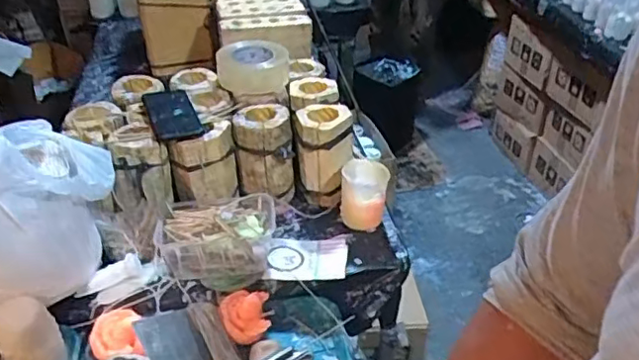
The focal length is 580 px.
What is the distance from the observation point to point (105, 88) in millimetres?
1369

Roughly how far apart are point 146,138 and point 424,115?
1.920m

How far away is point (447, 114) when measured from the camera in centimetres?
271.5

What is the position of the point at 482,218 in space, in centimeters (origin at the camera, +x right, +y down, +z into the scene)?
(58.4, 13.7, 209.7)

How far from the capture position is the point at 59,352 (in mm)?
734

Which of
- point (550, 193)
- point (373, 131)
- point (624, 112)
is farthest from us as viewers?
point (550, 193)

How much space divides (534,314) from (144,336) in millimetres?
488

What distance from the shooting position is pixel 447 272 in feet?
6.174

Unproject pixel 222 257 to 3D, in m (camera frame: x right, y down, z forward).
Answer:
(-0.135, 0.108, 0.809)

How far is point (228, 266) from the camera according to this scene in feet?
2.685

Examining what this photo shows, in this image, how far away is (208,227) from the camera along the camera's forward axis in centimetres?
81.7

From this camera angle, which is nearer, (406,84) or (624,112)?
(624,112)

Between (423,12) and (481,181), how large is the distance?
2.872 feet

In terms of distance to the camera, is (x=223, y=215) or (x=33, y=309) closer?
(x=33, y=309)

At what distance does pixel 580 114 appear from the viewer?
1.948 metres

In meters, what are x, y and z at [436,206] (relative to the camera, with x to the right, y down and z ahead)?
(0.440, 0.098, 2.192)

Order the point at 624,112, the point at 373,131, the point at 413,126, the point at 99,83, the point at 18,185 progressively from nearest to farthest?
the point at 624,112
the point at 18,185
the point at 99,83
the point at 373,131
the point at 413,126

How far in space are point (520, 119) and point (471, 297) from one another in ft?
2.783

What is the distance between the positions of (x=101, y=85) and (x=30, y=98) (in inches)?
39.60

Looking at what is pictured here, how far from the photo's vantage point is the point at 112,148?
0.846 m

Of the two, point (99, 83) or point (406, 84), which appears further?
point (406, 84)

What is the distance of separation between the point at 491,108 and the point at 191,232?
82.58 inches

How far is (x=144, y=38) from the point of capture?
4.899ft
